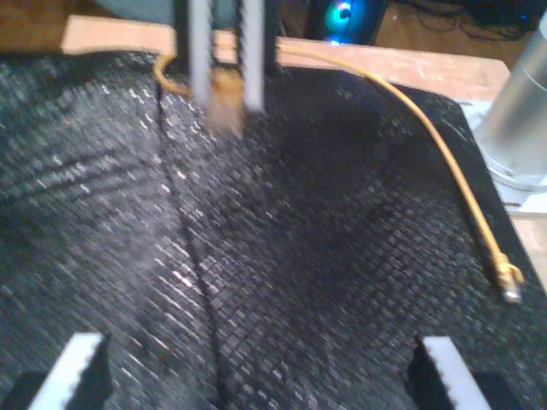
deeper object, the spot at pixel (272, 236) vs the spot at pixel (146, 86): The spot at pixel (146, 86).
the spot at pixel (91, 221) distance from viewpoint: 0.377 m.
closest between the spot at pixel (216, 218) and the spot at pixel (366, 140): The spot at pixel (216, 218).
range to the spot at pixel (439, 45): 1.931 m.
